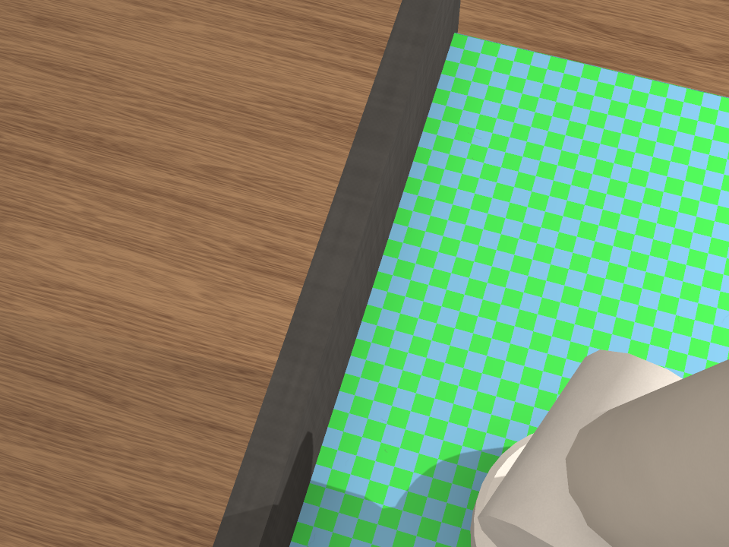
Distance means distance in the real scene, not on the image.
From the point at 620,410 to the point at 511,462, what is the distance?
0.163 m

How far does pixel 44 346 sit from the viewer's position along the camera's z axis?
1633 mm

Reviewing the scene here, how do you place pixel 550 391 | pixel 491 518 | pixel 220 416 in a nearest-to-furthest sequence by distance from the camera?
pixel 491 518 → pixel 550 391 → pixel 220 416

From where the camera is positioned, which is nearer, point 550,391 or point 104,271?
point 550,391

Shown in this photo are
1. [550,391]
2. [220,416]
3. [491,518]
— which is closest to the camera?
[491,518]

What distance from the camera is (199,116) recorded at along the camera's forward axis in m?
1.778

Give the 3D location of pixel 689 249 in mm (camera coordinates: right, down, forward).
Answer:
(193, -14, 665)

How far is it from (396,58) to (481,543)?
0.847 ft

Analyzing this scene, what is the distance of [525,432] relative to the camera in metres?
0.624

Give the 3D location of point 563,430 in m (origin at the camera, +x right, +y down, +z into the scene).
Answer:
(0.083, 0.066, 0.469)

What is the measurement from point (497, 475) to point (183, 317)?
1118 millimetres

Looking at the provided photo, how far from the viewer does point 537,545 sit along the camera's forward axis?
0.454 metres

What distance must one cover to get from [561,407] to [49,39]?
1552 millimetres

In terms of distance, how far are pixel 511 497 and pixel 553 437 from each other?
3.2cm

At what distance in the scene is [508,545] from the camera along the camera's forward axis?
0.487 m

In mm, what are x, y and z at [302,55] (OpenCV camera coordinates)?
(-101, -355, 1818)

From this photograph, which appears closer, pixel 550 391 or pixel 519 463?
pixel 519 463

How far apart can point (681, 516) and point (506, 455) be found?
229 millimetres

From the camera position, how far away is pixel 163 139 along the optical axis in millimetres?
1763

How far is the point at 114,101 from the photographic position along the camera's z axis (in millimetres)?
1792

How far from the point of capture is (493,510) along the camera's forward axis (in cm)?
46.4

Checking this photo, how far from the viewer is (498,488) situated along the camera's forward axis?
1.586ft
